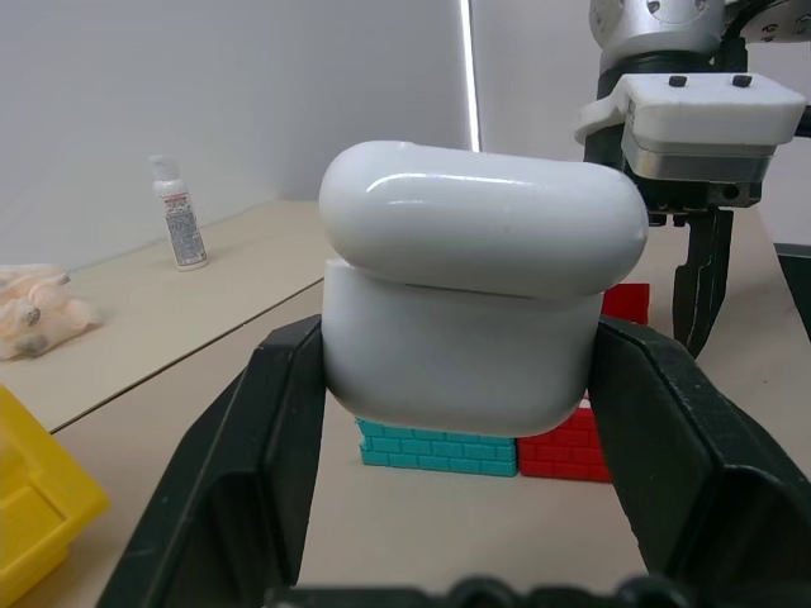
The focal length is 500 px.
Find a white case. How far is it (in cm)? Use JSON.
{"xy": [474, 298], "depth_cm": 8.4}
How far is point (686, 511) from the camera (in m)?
0.06
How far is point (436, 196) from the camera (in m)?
0.07
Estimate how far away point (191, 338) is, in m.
0.39
